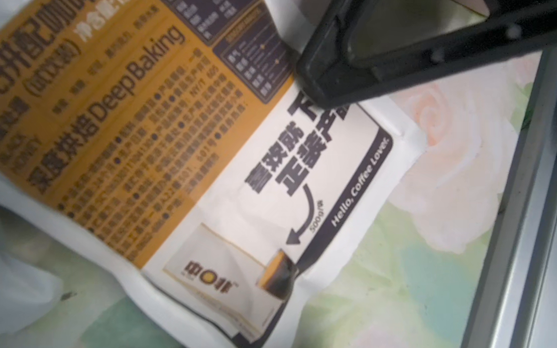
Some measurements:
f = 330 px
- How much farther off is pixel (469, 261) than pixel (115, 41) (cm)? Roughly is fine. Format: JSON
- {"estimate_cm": 5}
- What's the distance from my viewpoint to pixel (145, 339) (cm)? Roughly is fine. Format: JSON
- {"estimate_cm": 9}
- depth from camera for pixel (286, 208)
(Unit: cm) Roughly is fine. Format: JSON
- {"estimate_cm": 10}
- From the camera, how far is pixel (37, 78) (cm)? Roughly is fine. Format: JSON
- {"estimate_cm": 8}
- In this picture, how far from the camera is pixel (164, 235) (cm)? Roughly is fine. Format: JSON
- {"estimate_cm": 9}
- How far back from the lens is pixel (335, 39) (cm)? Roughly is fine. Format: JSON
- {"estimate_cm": 9}
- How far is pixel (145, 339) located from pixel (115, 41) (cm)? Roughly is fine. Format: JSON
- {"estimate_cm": 7}
